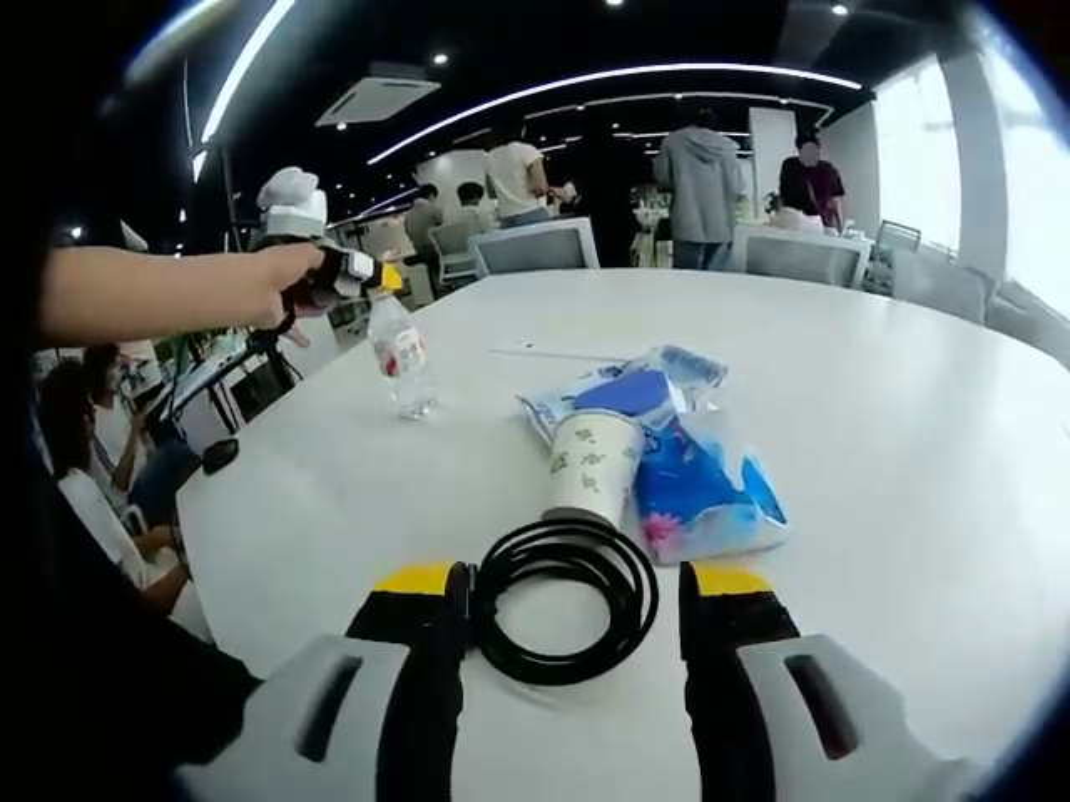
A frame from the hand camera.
> Would nudging the white paper cup at x=599, y=443 rightward in the camera's view give it more room from the bottle at x=392, y=333?
Yes
> Towing the blue packet at x=704, y=492 and the bottle at x=392, y=333 away from the lens together, is the bottle at x=392, y=333 the trailing one?
No
> If the white paper cup at x=599, y=443 were put where the bottle at x=392, y=333 is and the bottle at x=392, y=333 where the white paper cup at x=599, y=443 is, would the bottle at x=392, y=333 be moving away from the camera?
No
> If this camera image were flipped horizontally twice, which side of the white paper cup at x=599, y=443 would the bottle at x=392, y=333 be on: left or right?
Left
